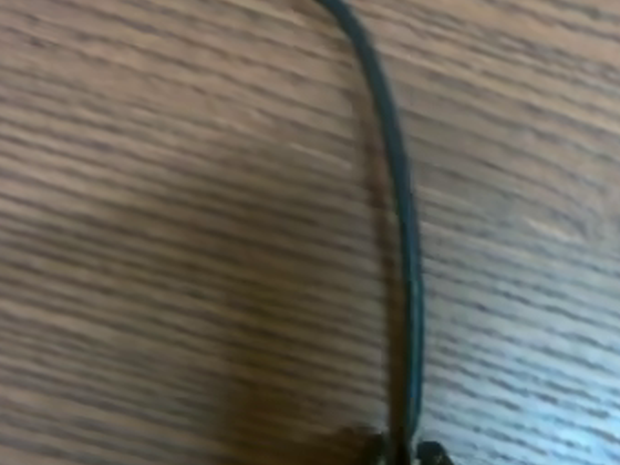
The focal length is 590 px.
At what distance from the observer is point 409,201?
0.107 metres

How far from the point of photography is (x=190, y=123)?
0.123 meters

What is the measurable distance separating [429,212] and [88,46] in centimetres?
7.7

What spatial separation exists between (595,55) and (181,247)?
92 mm

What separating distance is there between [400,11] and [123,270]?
7.6cm

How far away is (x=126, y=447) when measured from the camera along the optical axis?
0.353 feet

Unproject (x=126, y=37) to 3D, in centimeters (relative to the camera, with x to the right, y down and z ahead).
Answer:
(-3.6, -3.9, 13.0)

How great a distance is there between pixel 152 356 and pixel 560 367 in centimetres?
7.4

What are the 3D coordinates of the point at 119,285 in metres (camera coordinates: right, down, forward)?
(-0.034, 0.010, 0.116)

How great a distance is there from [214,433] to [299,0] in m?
0.087

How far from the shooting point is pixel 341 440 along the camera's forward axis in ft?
0.338

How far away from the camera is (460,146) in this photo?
115mm

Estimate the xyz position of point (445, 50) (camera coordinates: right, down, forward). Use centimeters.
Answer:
(2.8, -3.8, 12.1)

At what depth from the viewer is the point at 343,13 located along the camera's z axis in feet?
0.389

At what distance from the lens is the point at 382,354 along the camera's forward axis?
0.106 metres

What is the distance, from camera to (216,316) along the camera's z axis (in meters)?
0.112

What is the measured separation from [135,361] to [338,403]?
1.46 inches

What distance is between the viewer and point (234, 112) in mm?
123
